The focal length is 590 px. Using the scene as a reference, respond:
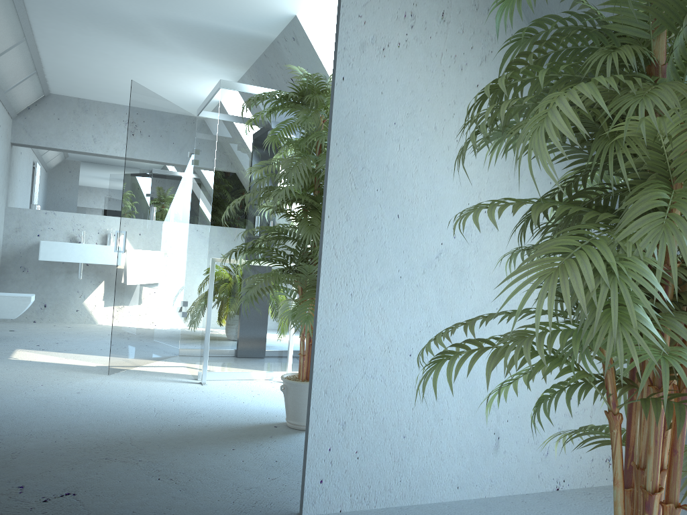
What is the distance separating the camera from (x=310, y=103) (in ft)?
6.80

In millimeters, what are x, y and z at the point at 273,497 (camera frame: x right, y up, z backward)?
(-241, -828, -2049)

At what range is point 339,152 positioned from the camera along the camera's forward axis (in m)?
2.10

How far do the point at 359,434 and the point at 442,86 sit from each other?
1.33m

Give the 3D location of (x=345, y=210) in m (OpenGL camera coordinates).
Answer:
(0.01, 0.17, -2.11)

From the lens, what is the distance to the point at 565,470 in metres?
2.53

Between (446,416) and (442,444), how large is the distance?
0.11 metres

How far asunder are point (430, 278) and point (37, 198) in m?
1.35

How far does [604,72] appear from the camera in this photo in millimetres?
1208

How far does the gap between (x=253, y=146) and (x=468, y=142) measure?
0.83 metres

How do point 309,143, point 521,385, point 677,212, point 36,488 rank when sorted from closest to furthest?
point 677,212 → point 36,488 → point 309,143 → point 521,385

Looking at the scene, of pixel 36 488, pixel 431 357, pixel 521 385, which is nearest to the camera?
pixel 36 488

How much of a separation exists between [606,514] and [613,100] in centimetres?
186

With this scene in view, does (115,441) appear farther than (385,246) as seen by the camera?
No

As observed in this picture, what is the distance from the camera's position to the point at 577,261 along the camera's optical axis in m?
0.95

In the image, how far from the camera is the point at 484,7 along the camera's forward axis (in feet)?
7.62

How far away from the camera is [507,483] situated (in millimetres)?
2411

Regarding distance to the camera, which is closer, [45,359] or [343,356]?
[45,359]

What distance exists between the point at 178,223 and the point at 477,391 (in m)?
1.31

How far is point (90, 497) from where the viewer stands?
5.97 feet

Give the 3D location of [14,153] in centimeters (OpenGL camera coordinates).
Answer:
(-95, 30, -172)

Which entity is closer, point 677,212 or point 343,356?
point 677,212

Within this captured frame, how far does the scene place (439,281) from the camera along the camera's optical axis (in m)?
2.27
